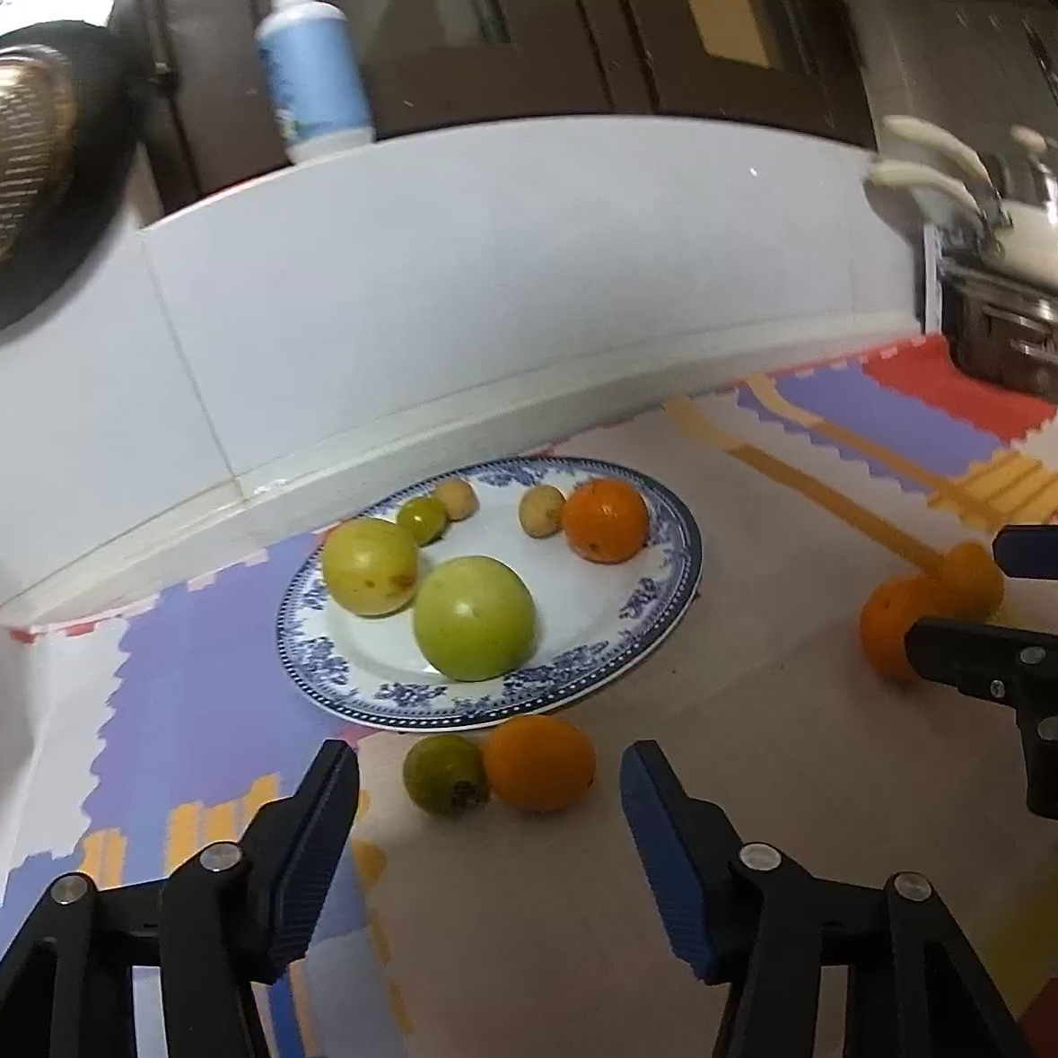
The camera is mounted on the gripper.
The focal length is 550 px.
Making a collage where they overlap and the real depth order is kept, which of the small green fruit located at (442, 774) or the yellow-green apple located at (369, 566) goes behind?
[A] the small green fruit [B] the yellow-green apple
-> B
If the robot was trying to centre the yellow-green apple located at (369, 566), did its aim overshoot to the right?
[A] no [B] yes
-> B
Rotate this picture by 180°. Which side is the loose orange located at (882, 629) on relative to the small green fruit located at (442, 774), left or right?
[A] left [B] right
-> A
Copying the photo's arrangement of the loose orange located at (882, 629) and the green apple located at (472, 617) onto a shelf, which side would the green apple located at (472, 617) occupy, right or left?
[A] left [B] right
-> A
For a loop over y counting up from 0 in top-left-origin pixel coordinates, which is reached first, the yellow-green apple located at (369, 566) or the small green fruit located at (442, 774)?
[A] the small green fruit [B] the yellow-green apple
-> B
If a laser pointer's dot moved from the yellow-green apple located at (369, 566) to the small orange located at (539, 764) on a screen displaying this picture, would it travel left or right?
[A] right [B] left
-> A
